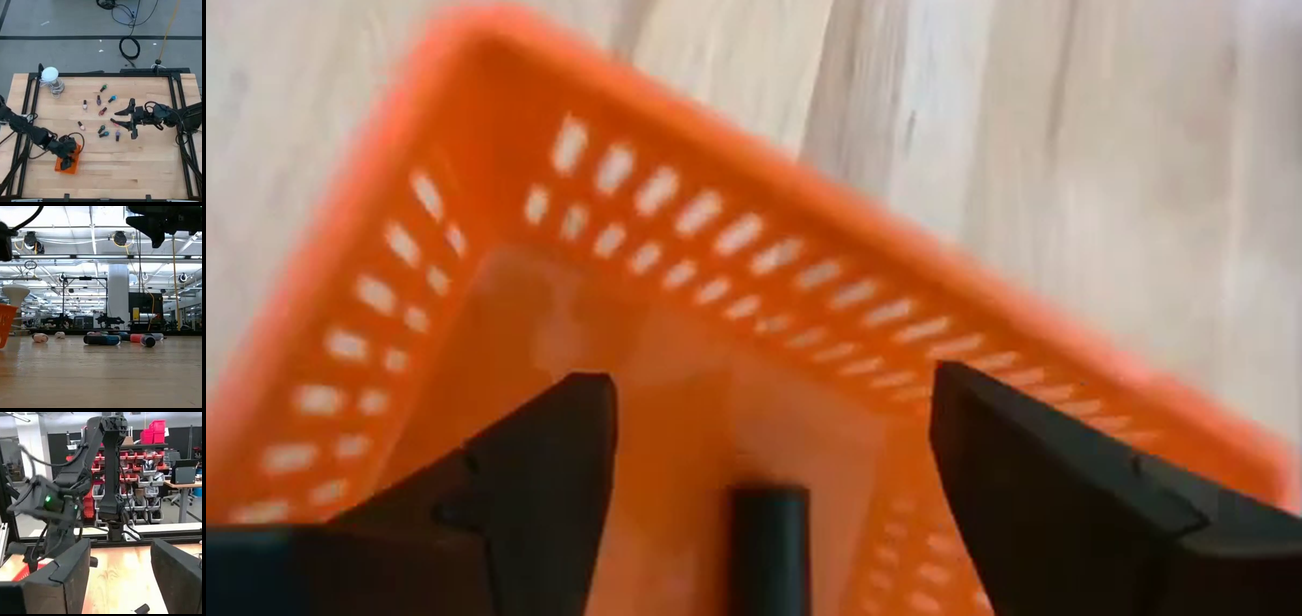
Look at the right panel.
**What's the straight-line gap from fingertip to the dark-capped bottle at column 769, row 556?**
43 millimetres

